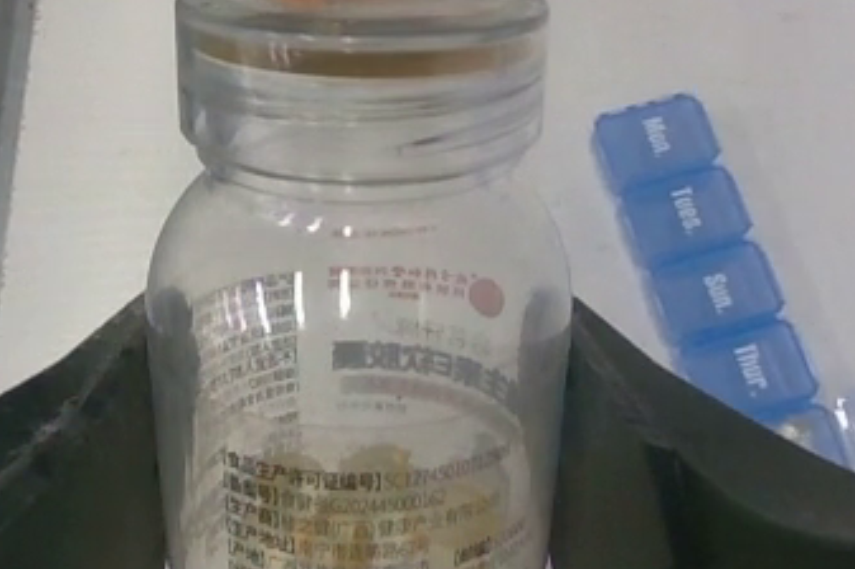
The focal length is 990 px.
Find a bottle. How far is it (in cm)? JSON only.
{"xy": [358, 288], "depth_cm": 9.7}
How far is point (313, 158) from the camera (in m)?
0.093
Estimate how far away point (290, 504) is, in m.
0.103
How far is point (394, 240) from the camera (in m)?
0.097
